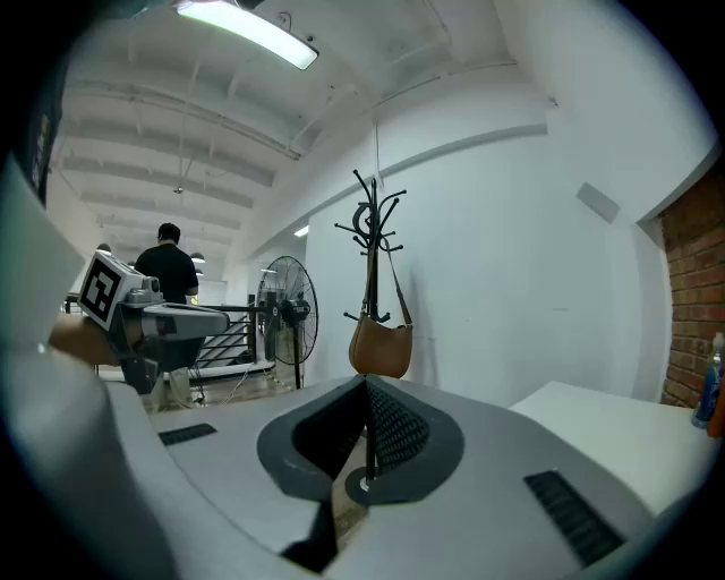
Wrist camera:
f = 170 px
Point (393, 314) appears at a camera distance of 109.9 cm.
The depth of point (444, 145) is 90.1 cm.
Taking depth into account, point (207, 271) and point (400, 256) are 604.1 cm apart.
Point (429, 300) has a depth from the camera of 95.8 cm.
